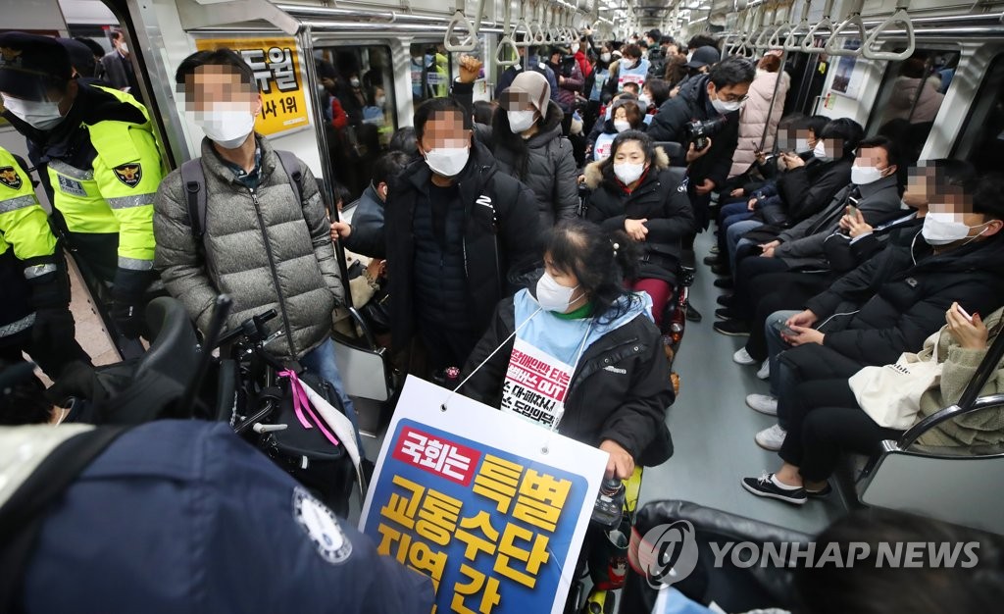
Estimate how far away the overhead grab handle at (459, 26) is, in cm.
326.2
